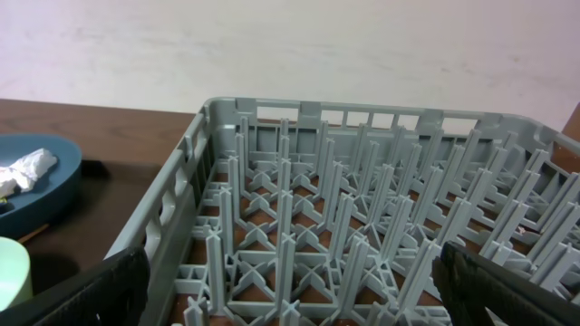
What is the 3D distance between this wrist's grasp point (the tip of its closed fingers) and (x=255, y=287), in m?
0.193

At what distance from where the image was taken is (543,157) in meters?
0.382

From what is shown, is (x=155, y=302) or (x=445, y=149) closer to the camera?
(x=155, y=302)

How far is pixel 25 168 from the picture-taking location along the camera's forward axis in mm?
349

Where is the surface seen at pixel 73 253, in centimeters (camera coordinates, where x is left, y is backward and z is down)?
(21.4, -29.1, 9.2)

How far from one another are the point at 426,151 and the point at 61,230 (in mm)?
502

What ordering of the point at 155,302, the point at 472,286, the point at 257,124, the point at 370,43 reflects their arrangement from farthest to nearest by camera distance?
the point at 370,43, the point at 257,124, the point at 155,302, the point at 472,286

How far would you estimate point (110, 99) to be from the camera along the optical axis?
596 millimetres

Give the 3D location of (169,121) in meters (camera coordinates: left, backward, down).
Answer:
(0.228, -0.567, -0.077)

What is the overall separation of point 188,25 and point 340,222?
45.3 centimetres

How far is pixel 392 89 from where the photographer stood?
0.571 m

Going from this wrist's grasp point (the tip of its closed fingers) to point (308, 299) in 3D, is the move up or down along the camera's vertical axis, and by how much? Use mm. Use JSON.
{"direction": "down", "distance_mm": 89}

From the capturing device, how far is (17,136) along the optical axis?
0.382 meters

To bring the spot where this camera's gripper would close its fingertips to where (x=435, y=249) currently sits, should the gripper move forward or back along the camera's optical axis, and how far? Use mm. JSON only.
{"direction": "forward", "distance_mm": 119}

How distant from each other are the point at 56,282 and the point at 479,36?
2.294 ft

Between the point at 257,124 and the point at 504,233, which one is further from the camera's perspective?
the point at 257,124

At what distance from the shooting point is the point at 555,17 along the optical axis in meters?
0.509

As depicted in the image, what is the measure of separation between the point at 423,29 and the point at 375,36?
85 millimetres

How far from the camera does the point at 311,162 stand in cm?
45.6

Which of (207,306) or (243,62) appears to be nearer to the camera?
(207,306)

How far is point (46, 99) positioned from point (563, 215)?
0.848 m

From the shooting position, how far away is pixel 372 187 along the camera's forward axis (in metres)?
0.409

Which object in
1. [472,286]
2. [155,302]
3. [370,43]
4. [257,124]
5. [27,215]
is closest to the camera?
[472,286]

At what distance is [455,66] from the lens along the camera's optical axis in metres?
0.550

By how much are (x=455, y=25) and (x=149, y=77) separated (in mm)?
576

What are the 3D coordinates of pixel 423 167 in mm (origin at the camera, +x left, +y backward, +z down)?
(-209, -450, 8)

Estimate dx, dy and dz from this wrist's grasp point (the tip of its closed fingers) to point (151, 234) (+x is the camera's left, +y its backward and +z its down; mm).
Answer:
(106, -135, 22)
